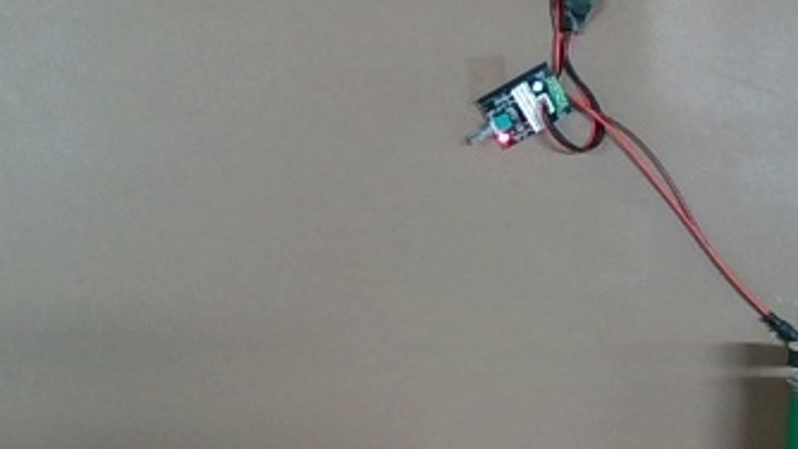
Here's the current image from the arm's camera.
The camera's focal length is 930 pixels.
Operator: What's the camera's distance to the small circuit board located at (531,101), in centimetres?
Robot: 56.7 cm.
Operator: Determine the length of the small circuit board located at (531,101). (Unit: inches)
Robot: 2.5 in.
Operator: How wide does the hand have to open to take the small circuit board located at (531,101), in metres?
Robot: 0.035 m.
